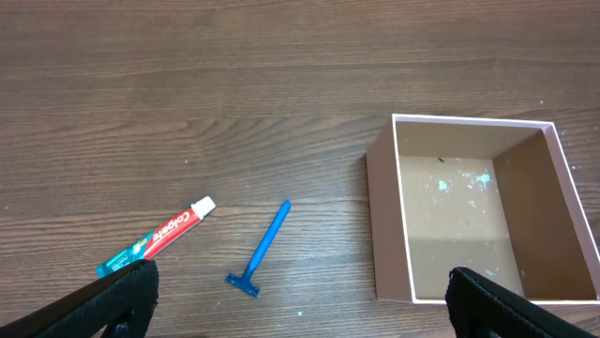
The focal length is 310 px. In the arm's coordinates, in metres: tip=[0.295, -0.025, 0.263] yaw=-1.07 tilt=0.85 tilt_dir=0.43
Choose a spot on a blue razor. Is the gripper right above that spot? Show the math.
Blue razor: pixel (240, 282)
Where the gripper would land: (278, 289)
Gap right in the picture ≈ -0.044 m
Gap up in the picture ≈ 0.008 m
Picture right, in the arm's axes = (cos(yaw), sin(yaw)) = (cos(-1.07), sin(-1.07)) = (0.480, -0.877)
Picture up, in the arm's axes = (-sin(yaw), cos(yaw)) = (0.877, 0.480)
Move = gap right × picture right + gap up × picture up = -0.044 × (0.480, -0.877) + 0.008 × (0.877, 0.480) = (-0.014, 0.042) m
Target = tip + move = (0.295, -0.025) + (-0.014, 0.042) = (0.281, 0.017) m
Distance to move = √((-0.014)² + 0.042²) = 0.044 m
Lined up (within 0.02 m)? 0.044 ≥ 0.02, so no
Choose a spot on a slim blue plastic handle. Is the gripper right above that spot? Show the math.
Slim blue plastic handle: pixel (269, 236)
Where the gripper would land: (278, 289)
Gap right in the picture ≈ -0.013 m
Gap up in the picture ≈ 0.058 m
Picture right, in the arm's axes = (cos(yaw), sin(yaw)) = (cos(-1.07), sin(-1.07)) = (0.480, -0.877)
Picture up, in the arm's axes = (-sin(yaw), cos(yaw)) = (0.877, 0.480)
Move = gap right × picture right + gap up × picture up = -0.013 × (0.480, -0.877) + 0.058 × (0.877, 0.480) = (0.045, 0.039) m
Target = tip + move = (0.295, -0.025) + (0.045, 0.039) = (0.340, 0.014) m
Distance to move = √(0.045² + 0.039²) = 0.060 m
Lined up (within 0.02 m)? 0.060 ≥ 0.02, so no
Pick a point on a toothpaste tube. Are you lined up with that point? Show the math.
Toothpaste tube: pixel (161, 238)
Where the gripper would land: (278, 289)
Gap right in the picture ≈ -0.134 m
Gap up in the picture ≈ 0.053 m
Picture right, in the arm's axes = (cos(yaw), sin(yaw)) = (cos(-1.07), sin(-1.07)) = (0.480, -0.877)
Picture up, in the arm's axes = (-sin(yaw), cos(yaw)) = (0.877, 0.480)
Move = gap right × picture right + gap up × picture up = -0.134 × (0.480, -0.877) + 0.053 × (0.877, 0.480) = (-0.018, 0.143) m
Target = tip + move = (0.295, -0.025) + (-0.018, 0.143) = (0.277, 0.118) m
Distance to move = √((-0.018)² + 0.143²) = 0.144 m
Lined up (within 0.02 m)? 0.144 ≥ 0.02, so no
